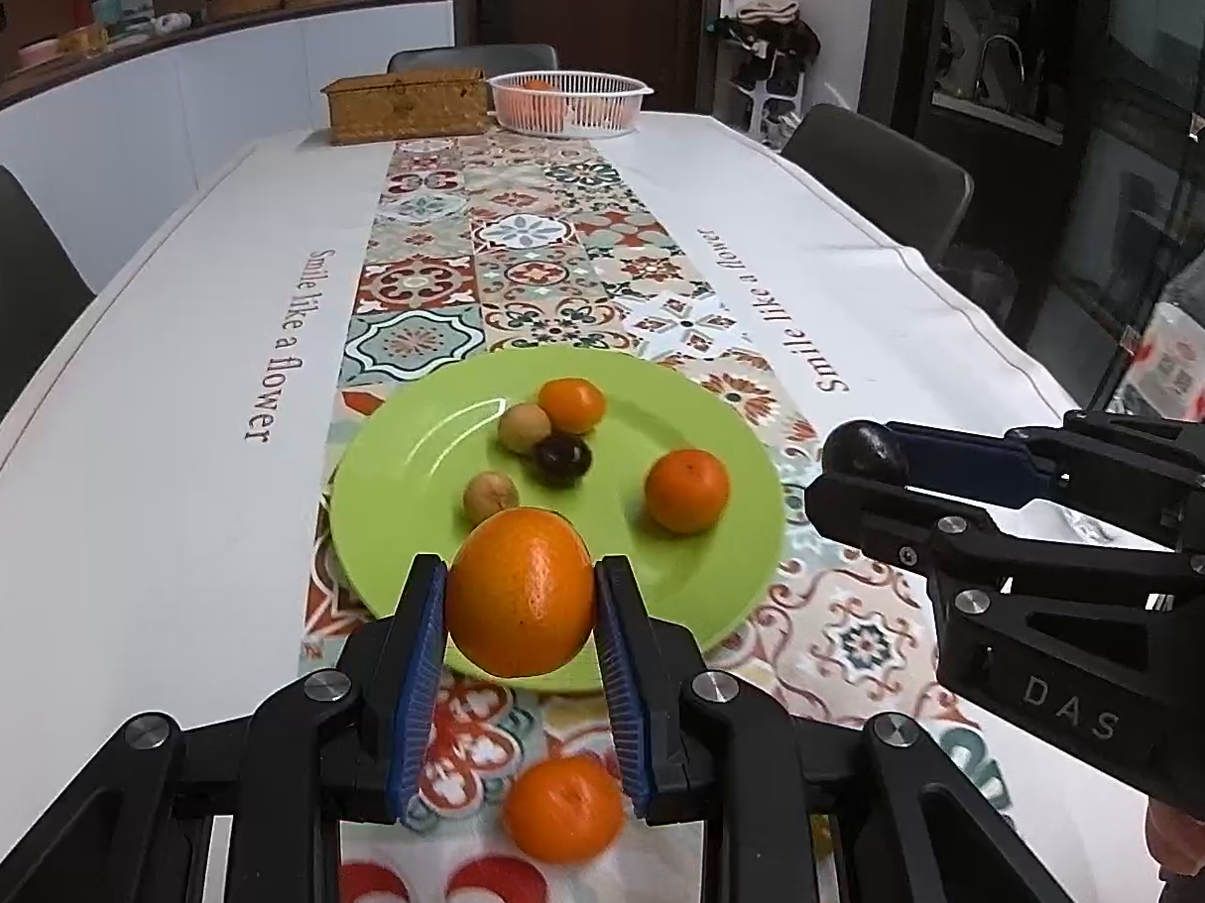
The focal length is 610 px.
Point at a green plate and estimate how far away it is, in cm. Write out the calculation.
Position in the image: (419, 448)
Endpoints: (338, 467), (783, 513)
Size in the image = √((783 - 338)² + (513 - 467)²) = 447 px
Actual size ≈ 22.0 cm
Depth = focal length × actual size / size in the image = 610 × 22.0 / 447 = 30.0 cm
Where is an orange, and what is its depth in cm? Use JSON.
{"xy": [518, 596], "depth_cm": 10.6}
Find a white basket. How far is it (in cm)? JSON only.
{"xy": [545, 104], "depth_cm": 83.6}
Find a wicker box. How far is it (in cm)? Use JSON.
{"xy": [403, 104], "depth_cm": 85.1}
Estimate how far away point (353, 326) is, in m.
0.44
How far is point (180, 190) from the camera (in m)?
1.55
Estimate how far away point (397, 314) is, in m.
0.45
